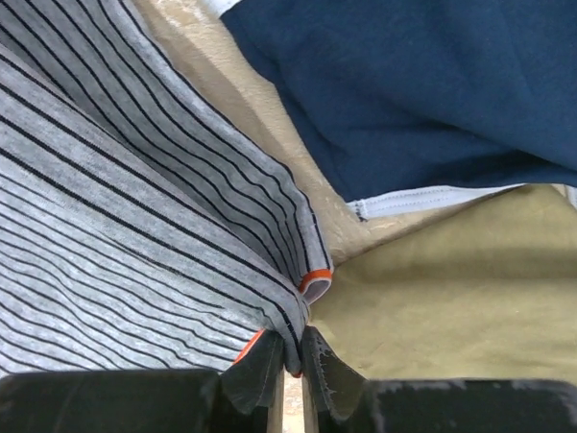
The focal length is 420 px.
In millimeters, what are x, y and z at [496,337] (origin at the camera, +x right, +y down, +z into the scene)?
(87, 50, 170)

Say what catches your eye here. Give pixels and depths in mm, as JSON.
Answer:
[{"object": "olive-tan garment", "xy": [511, 314], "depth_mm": 163}, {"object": "navy garment", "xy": [481, 93], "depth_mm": 138}]

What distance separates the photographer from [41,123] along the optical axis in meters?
0.13

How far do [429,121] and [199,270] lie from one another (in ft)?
0.31

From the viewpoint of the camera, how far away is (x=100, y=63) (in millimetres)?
134

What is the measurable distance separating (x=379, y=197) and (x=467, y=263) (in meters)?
0.05

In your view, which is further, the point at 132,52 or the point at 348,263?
the point at 348,263

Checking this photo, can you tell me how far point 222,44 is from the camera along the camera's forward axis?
13.6 cm

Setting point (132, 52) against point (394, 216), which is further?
point (394, 216)

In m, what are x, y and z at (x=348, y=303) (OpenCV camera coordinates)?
(0.025, 0.036, 0.169)

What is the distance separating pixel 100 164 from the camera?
0.13m

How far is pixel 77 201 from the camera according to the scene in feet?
0.45

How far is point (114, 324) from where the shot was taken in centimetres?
16.4

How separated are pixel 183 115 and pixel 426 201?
0.09 meters

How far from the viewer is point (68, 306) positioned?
163mm

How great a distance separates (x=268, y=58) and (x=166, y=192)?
0.05 m

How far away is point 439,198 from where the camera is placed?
156 millimetres
